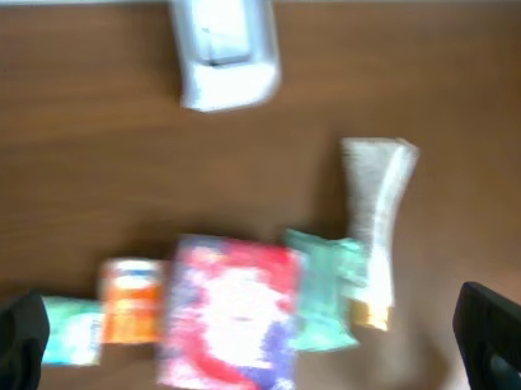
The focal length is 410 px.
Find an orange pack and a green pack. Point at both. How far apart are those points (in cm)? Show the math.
Orange pack: pixel (132, 275), depth ≈ 39.3 cm
Green pack: pixel (333, 257), depth ≈ 45.3 cm
Gap across the image ≈ 20.3 cm
Depth gap = 45.3 - 39.3 = 6.0 cm
Distance = √(gap across the image² + depth gap²) = √(20.3² + 6.0²) = 21.2 cm
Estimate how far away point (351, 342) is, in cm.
43.9
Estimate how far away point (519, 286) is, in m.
0.574
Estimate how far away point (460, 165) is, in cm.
58.6
